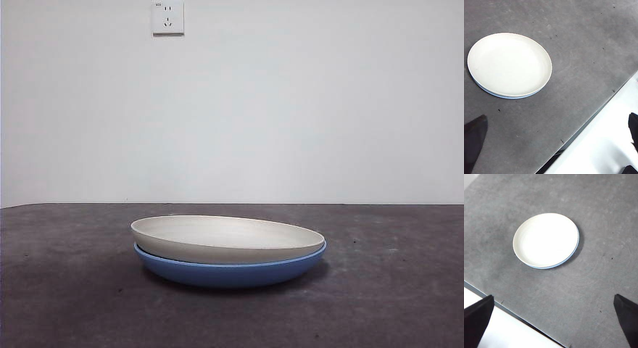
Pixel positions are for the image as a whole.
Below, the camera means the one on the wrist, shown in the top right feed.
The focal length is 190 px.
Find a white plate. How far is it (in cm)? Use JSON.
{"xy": [509, 64], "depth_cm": 50.0}
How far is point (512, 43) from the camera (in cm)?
53.0
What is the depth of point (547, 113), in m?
0.460
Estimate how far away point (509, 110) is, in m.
0.439
